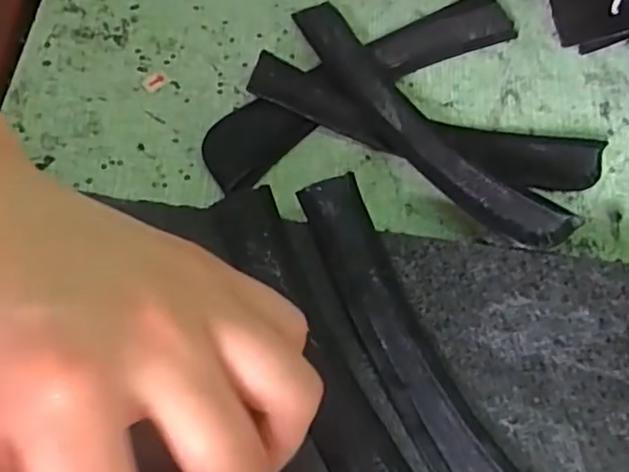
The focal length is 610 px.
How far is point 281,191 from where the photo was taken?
10.12 inches

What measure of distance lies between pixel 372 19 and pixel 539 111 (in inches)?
3.58

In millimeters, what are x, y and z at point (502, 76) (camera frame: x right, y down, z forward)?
(90, -76, 289)

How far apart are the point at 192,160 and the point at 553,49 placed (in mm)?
184

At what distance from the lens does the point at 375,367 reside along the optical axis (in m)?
0.21

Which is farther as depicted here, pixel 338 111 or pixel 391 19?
pixel 391 19

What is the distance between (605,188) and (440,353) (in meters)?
0.12

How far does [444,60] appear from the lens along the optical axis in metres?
0.29

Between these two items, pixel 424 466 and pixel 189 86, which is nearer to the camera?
pixel 424 466

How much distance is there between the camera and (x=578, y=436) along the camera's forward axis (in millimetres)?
204

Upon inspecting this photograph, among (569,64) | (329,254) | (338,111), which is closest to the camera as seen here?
(329,254)

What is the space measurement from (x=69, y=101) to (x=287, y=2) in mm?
112

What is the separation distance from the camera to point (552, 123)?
0.28 m

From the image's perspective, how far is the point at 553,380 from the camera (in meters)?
0.21

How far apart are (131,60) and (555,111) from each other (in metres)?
0.20

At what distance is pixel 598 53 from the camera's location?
29.8cm

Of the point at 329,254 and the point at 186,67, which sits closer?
the point at 329,254

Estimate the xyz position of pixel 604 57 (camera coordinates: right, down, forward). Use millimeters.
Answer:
(142, -88, 298)

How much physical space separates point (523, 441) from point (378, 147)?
132mm

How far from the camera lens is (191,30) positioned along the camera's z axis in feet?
0.94

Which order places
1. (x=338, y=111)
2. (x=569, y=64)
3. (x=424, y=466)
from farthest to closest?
(x=569, y=64)
(x=338, y=111)
(x=424, y=466)

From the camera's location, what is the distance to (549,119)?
0.930 feet

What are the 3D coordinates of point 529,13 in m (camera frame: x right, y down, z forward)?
(0.108, -0.112, 0.306)
